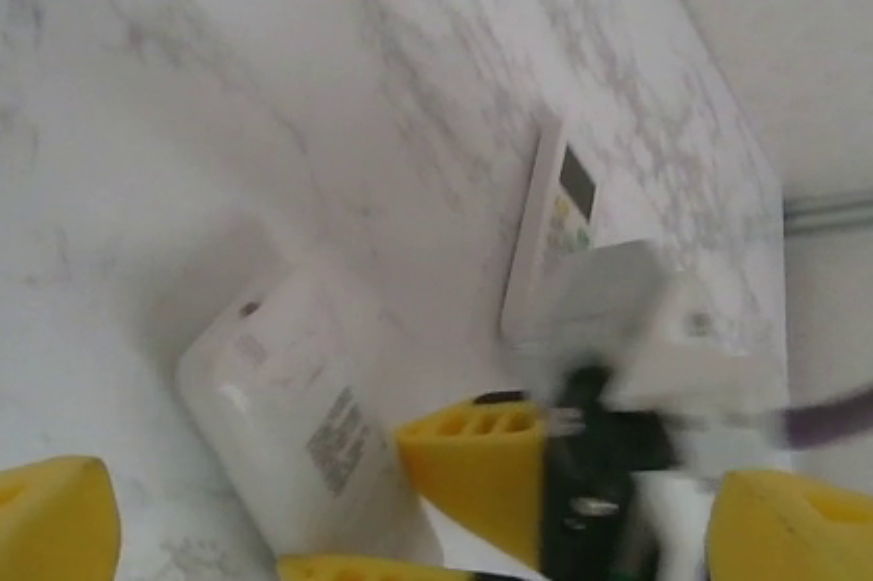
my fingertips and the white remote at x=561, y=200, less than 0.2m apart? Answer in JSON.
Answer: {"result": false}
